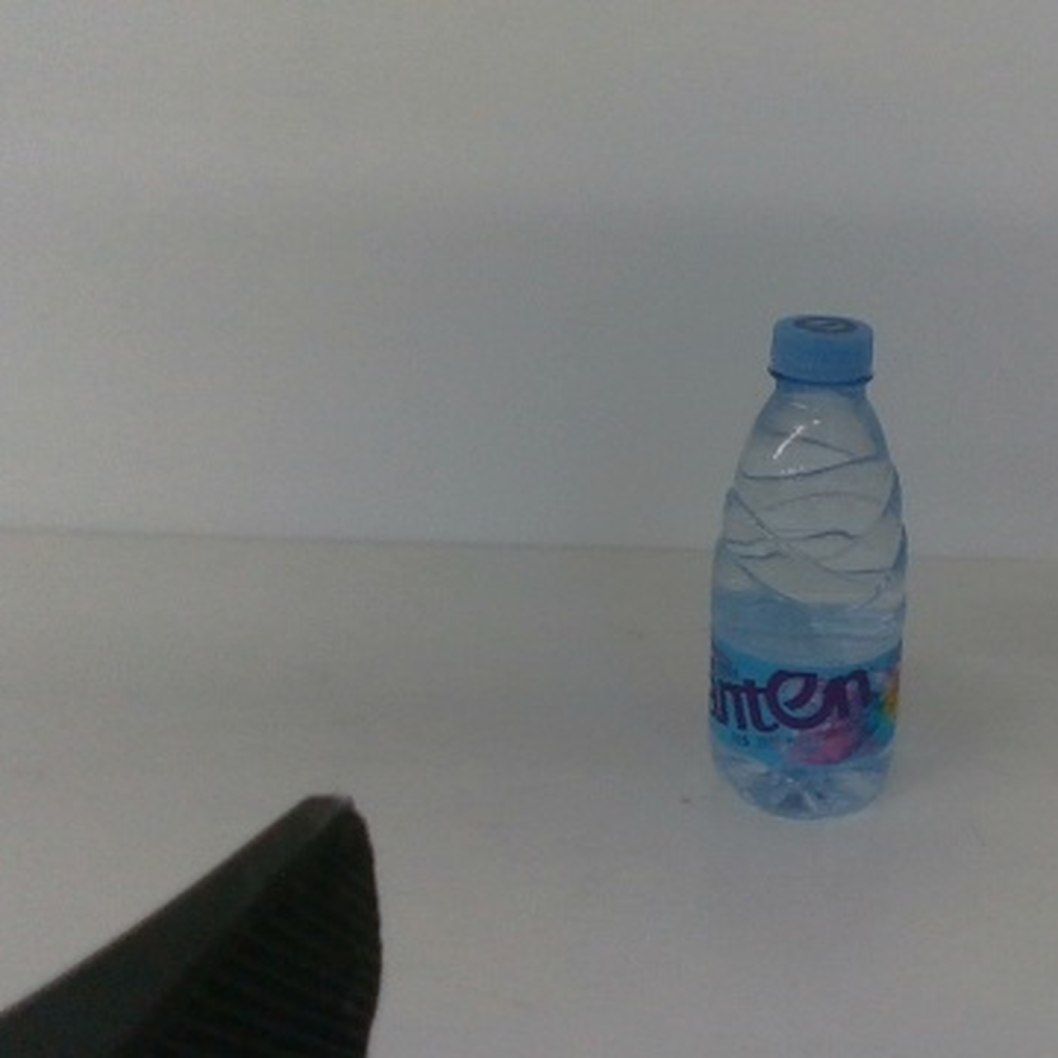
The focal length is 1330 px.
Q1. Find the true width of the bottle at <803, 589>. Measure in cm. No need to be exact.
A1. 7 cm

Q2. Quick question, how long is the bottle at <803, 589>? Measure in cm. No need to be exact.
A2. 17 cm

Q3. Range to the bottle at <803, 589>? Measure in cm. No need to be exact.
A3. 43 cm

